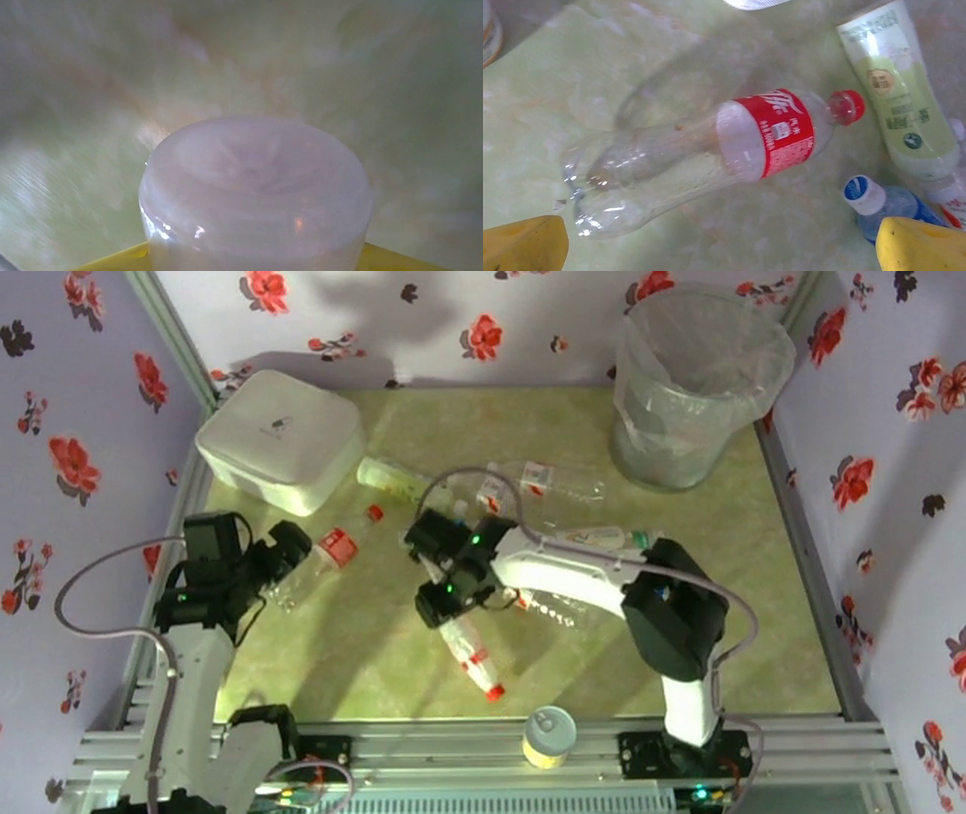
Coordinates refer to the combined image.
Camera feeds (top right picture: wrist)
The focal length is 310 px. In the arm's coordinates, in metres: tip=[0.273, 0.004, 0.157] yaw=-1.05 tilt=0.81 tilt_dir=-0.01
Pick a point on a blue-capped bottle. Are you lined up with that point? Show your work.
Blue-capped bottle: pixel (865, 194)
Where the gripper would land, going straight down: (642, 189)
Offset right in the image ≈ 0.194 m
Offset up in the image ≈ -0.009 m
Image right, in the arm's axes = (cos(yaw), sin(yaw)) = (cos(-1.05), sin(-1.05)) = (0.498, -0.867)
Image up, in the arm's axes = (-sin(yaw), cos(yaw)) = (0.867, 0.498)
Move = offset right · image right + offset up · image up = 0.194 · (0.498, -0.867) + (-0.009) · (0.867, 0.498) = (0.089, -0.173) m
New position = tip + move = (0.273, 0.004) + (0.089, -0.173) = (0.362, -0.169) m
Length of the move = √(0.089² + (-0.173)²) = 0.195 m
Lined up (within 0.02 m)? 0.195 ≥ 0.02, so no
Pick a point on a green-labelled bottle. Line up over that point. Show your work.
Green-labelled bottle: pixel (892, 91)
Where the gripper would land, going straight down: (642, 189)
Offset right in the image ≈ 0.238 m
Offset up in the image ≈ 0.087 m
Image right, in the arm's axes = (cos(yaw), sin(yaw)) = (cos(-1.05), sin(-1.05)) = (0.498, -0.867)
Image up, in the arm's axes = (-sin(yaw), cos(yaw)) = (0.867, 0.498)
Move = offset right · image right + offset up · image up = 0.238 · (0.498, -0.867) + 0.087 · (0.867, 0.498) = (0.194, -0.163) m
New position = tip + move = (0.273, 0.004) + (0.194, -0.163) = (0.467, -0.159) m
Length of the move = √(0.194² + (-0.163)²) = 0.253 m
Lined up before moving (within 0.02 m)? 0.253 ≥ 0.02, so no
